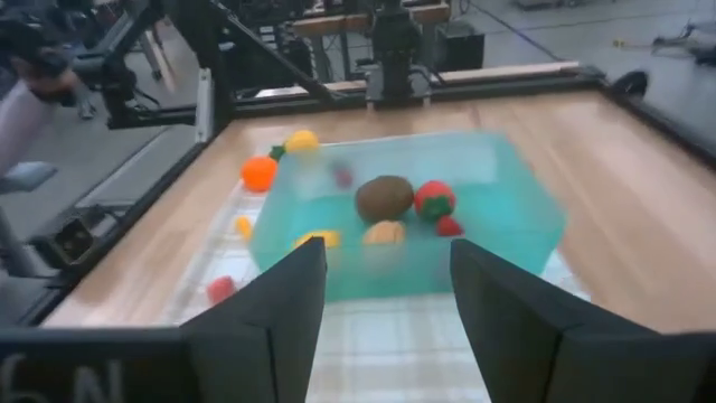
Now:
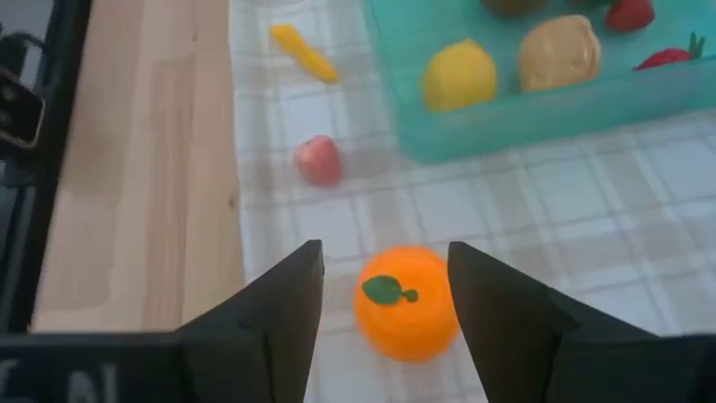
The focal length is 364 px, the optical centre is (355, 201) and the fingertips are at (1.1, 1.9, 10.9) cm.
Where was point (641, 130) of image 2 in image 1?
[441, 298]
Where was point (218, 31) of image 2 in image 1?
[212, 219]
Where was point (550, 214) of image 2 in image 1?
[356, 346]
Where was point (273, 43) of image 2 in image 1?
[235, 227]
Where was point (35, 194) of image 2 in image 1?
[56, 294]
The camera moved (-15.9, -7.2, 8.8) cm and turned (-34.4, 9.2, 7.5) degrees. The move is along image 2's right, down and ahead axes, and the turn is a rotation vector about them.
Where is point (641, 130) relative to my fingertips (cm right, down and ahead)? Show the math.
Match in image 1: (441, 298)
Lens distortion: small
Corrected for the turn = (441, 298) rotated by (34.4, -9.2, -7.5) degrees = (378, 64)
Shift in x = 378 − 641 = -263 px
Pixels from centre = 378 − 355 = 23 px
Depth = (focal length × move right − pixels from centre × move ahead) / shift = (364 × (-15.9) − 23 × 8.8) / (-263) = (-5787.6 − 202.4) / (-263) = -5990 / (-263) = 22.8 cm
Right of the camera ≈ 18.1 cm
Down from the camera ≈ -4.5 cm
Offset = (right, down, depth) − fingertips = (18.1, -4.5, 22.8) − (1.1, 1.9, 10.9) = (17.0, -6.4, 11.9) cm
Would closing now pinch that exact spot? no
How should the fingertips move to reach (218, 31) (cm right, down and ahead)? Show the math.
Match in image 1: (212, 219)
Lens distortion: small
Corrected for the turn = (212, 219) rotated by (34.4, -9.2, -7.5) degrees = (95, -2)
Shift in x = 95 − 218 = -123 px
Pixels from centre = 95 − 355 = -260 px
Depth = (focal length × move right − pixels from centre × move ahead) / shift = (364 × (-15.9) − (-260) × 8.8) / (-123) = (-5787.6 − (-2288)) / (-123) = -3499.6 / (-123) = 28.5 cm
Right of the camera = (x − centre x) × depth / focal length = (218 − 355) × 28.5 / 364 = -10.7 cm
Down from the camera = (y − centre y) × depth / focal length = (31 − 201) × 28.5 / 364 = -13.3 cm
Offset = (right, down, depth) − fingertips = (-10.7, -13.3, 28.5) − (1.1, 1.9, 10.9) = (-11.8, -15.2, 17.6) cm
Would closing now pinch that exact spot? no
